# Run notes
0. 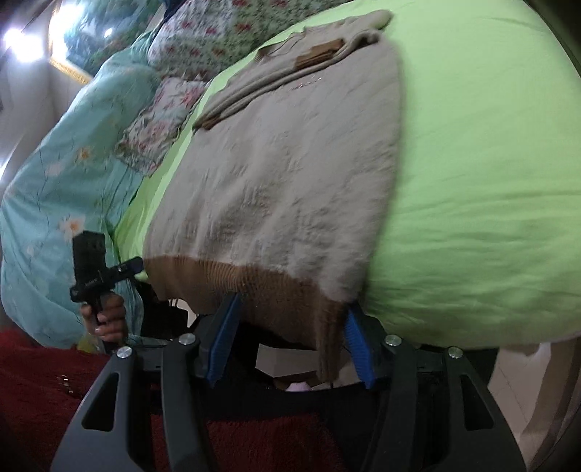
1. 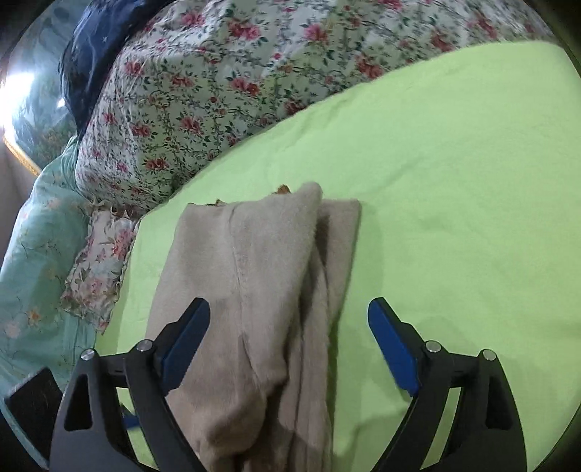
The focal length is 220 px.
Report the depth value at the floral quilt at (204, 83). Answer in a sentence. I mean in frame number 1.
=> The floral quilt at (204, 83) sits about 28.8 cm away.
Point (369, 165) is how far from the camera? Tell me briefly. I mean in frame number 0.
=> Somewhere near 9.8 cm.
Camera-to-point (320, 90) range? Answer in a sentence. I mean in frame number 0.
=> It's about 21.3 cm away.
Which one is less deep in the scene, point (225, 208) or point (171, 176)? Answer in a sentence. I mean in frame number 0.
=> It's point (225, 208).
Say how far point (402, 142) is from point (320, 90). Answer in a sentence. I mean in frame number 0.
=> That's roughly 17.3 cm.
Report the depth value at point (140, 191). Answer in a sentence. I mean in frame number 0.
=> That's 62.1 cm.
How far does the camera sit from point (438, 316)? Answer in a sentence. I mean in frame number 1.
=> I'd estimate 11.4 cm.
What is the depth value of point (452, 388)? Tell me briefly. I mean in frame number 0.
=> Roughly 4.6 cm.
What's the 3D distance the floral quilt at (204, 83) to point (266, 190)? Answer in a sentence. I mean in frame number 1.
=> That's roughly 22.5 cm.
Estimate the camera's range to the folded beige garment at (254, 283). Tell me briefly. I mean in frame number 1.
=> Estimated at 17.0 cm.
